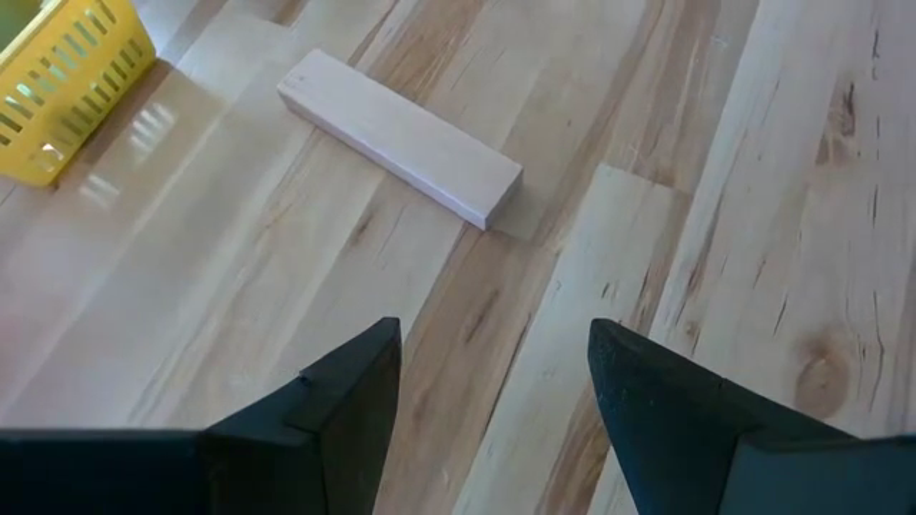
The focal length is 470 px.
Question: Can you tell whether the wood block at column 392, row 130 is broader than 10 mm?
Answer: yes

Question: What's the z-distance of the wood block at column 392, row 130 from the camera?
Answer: about 209 mm

